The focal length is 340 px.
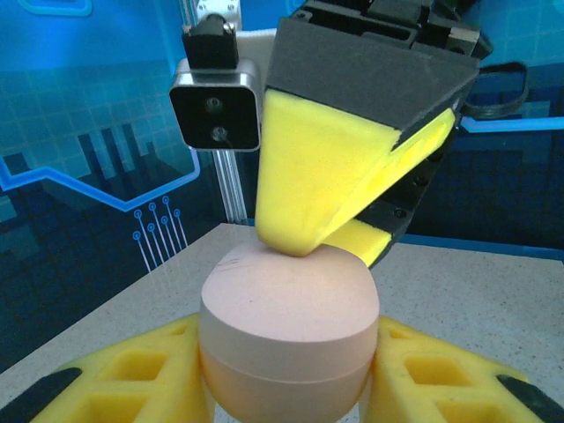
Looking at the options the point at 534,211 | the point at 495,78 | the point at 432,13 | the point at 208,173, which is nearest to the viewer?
the point at 432,13

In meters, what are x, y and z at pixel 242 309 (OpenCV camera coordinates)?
(-0.007, 0.019, 0.065)

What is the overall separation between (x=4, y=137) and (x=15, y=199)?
0.09 m

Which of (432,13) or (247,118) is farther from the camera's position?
(247,118)

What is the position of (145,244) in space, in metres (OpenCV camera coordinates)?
(-0.279, 0.069, 0.700)

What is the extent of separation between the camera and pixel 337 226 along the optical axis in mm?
87

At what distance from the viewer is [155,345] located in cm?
7.0

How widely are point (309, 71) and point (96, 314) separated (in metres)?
0.65

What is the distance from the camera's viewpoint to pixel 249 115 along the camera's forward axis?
16.8cm

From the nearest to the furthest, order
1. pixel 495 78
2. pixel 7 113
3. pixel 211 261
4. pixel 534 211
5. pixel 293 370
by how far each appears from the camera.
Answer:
1. pixel 293 370
2. pixel 7 113
3. pixel 495 78
4. pixel 534 211
5. pixel 211 261

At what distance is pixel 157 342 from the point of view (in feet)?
0.23

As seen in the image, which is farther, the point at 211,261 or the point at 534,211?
the point at 211,261

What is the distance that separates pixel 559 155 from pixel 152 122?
72.1 cm

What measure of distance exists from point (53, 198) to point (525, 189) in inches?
30.59

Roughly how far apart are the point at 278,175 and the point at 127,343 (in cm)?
5.0

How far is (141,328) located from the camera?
0.55m

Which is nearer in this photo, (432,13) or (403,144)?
(403,144)

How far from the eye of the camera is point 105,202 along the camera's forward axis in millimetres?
623

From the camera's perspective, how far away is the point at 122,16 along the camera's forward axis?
2.050 ft

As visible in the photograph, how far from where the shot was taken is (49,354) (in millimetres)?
519

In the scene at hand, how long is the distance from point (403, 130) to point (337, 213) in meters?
0.02

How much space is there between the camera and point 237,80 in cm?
15.6

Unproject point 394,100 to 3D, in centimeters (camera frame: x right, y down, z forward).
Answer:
(2.7, -2.6, 8.1)
